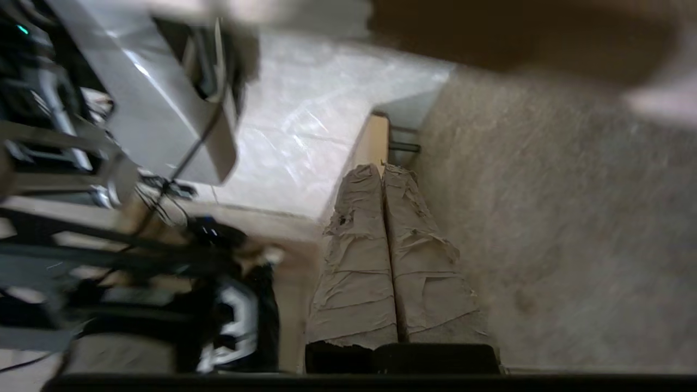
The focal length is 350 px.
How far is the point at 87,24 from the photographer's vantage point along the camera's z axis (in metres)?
0.366

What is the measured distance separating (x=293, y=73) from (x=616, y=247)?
2.172 ft

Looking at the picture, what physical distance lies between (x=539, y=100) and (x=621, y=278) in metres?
0.227

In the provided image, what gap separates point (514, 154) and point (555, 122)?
7.7cm

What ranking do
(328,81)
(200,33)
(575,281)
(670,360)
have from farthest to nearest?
(328,81) > (200,33) > (575,281) > (670,360)

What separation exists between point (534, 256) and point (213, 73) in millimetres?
479

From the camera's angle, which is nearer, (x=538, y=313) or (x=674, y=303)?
(x=674, y=303)

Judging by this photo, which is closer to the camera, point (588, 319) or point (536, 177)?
point (588, 319)

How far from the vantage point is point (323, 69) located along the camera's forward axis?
755 mm

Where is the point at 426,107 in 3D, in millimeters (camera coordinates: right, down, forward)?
(178, -208, 827)

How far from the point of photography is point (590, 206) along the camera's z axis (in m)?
0.308

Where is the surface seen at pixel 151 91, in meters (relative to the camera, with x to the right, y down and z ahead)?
(-0.261, -0.136, 0.455)

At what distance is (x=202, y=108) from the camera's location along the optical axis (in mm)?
517

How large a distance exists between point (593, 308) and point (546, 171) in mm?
149

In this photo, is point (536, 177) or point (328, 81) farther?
point (328, 81)

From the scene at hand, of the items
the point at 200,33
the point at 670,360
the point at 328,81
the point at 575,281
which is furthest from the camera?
the point at 328,81

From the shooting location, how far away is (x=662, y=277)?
236 millimetres

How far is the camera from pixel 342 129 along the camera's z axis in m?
0.921

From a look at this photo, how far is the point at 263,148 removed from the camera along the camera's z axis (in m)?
1.008

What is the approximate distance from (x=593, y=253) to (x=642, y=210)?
5.6 centimetres

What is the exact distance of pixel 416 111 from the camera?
2.764 ft

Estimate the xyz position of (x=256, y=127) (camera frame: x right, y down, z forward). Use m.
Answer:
(-0.251, -0.180, 0.929)

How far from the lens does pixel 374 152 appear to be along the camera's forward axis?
2.584ft
